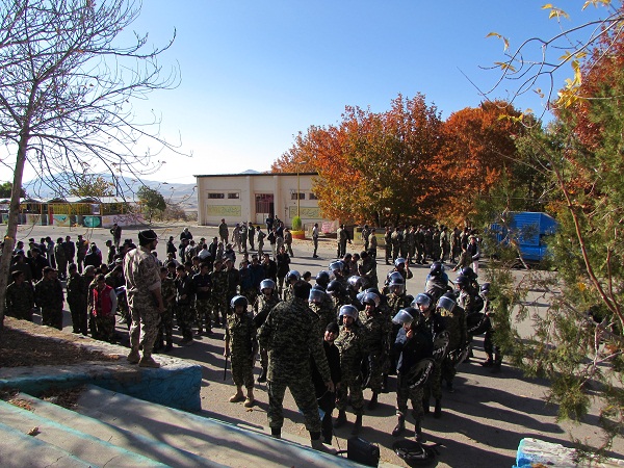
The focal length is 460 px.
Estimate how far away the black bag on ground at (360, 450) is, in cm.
441.4
